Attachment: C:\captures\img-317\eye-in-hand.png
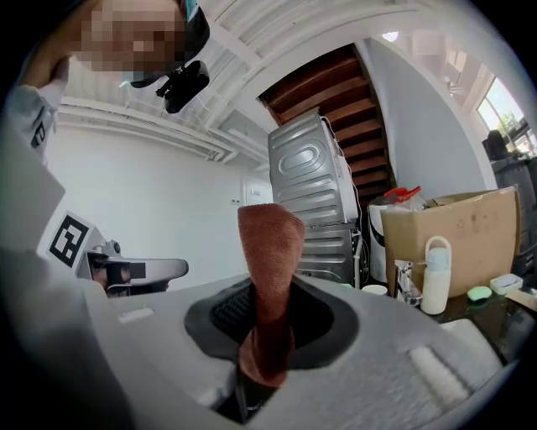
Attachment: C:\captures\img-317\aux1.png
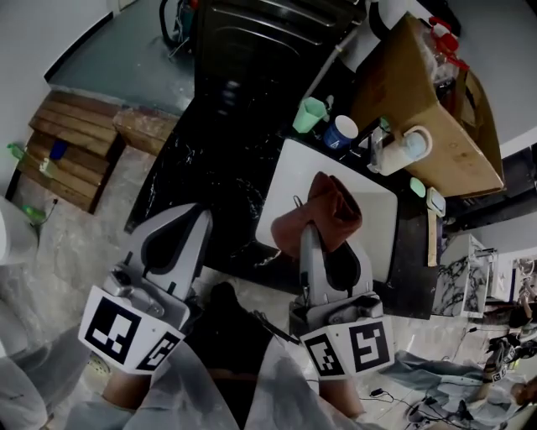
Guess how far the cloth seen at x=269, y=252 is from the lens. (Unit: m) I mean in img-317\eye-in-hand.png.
0.09 m
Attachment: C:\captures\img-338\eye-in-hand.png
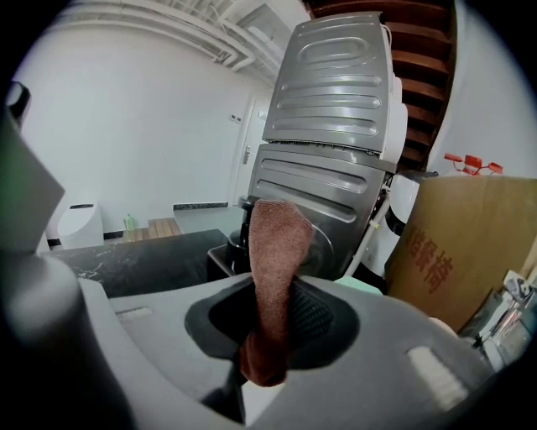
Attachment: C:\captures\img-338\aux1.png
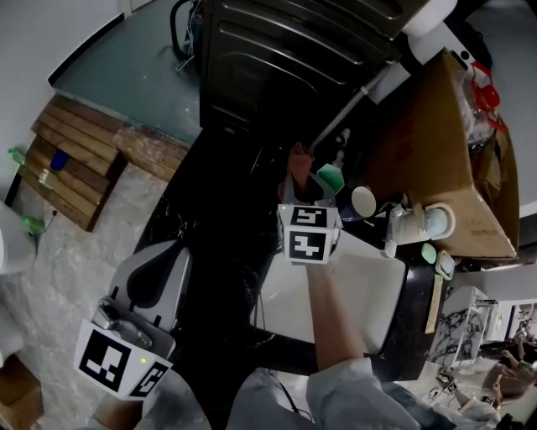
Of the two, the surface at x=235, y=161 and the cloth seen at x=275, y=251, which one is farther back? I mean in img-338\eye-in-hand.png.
the surface at x=235, y=161
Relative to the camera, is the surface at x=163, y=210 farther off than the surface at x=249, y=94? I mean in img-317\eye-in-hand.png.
yes
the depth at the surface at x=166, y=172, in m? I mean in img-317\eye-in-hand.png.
1.53 m
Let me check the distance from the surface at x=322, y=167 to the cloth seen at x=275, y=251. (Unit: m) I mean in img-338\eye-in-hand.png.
0.38 m
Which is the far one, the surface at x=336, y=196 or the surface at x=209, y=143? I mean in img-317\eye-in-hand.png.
the surface at x=209, y=143
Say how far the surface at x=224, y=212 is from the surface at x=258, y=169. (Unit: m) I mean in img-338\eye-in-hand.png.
1.68 m
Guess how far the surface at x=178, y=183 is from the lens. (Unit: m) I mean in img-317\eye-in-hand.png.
1.66 m
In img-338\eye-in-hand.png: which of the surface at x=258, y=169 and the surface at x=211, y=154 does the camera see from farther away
the surface at x=211, y=154
